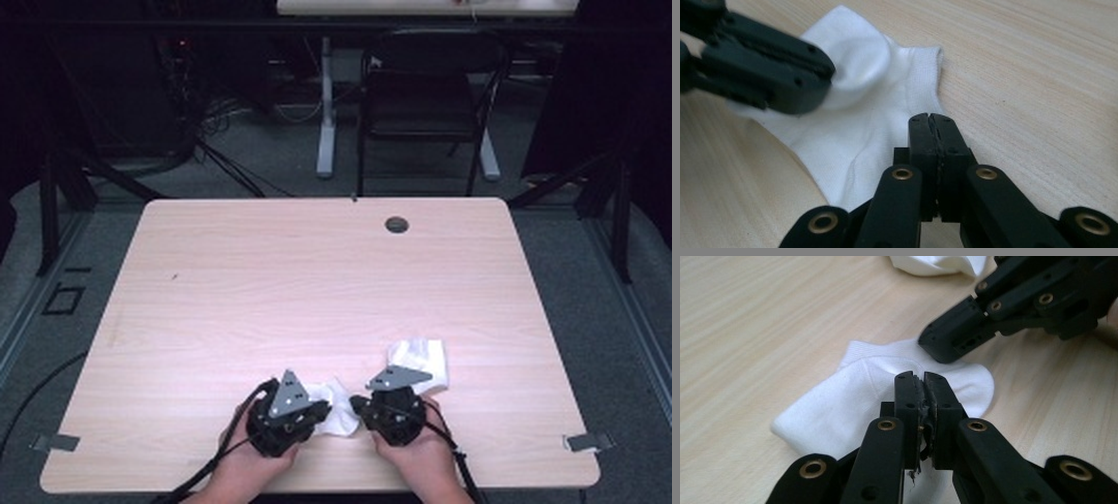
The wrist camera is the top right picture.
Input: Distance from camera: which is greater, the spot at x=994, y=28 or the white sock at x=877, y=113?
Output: The spot at x=994, y=28 is further away.
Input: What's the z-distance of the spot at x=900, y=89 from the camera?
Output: Roughly 114 millimeters.
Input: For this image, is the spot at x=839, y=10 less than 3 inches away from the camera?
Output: no
